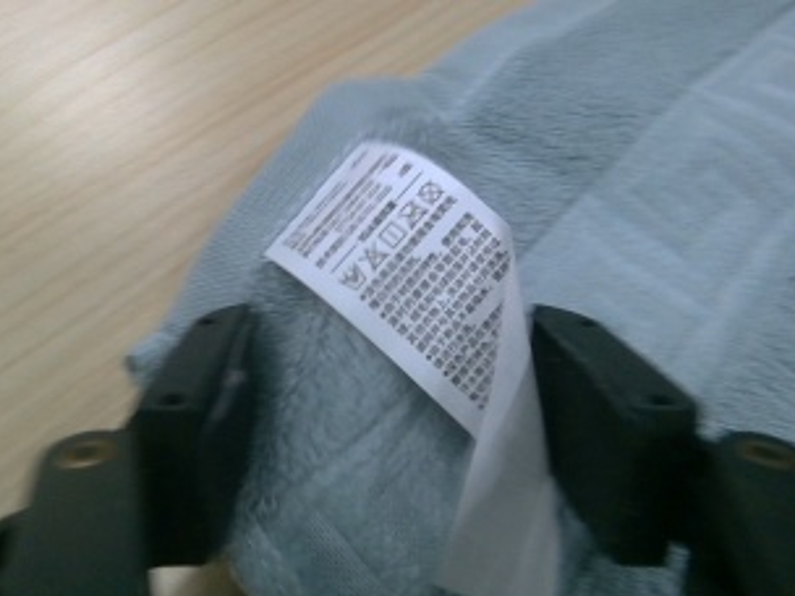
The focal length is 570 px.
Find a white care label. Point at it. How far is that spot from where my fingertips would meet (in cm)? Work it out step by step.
Where the fingertips would meet: at (385, 351), depth ≈ 11.4 cm
White care label: at (406, 281), depth ≈ 10.3 cm
Ahead = object depth − fingertip depth = 10.3 − 11.4 = -1.1 cm
Right of the fingertips ≈ 0.3 cm
Down from the fingertips ≈ -1.3 cm
Total distance = √(ahead² + right² + down²) = √((-1.1)² + 0.3² + (-1.3)²) = 1.7 cm
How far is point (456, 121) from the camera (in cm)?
14.4
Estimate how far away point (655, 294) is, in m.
0.11
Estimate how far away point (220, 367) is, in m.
0.08
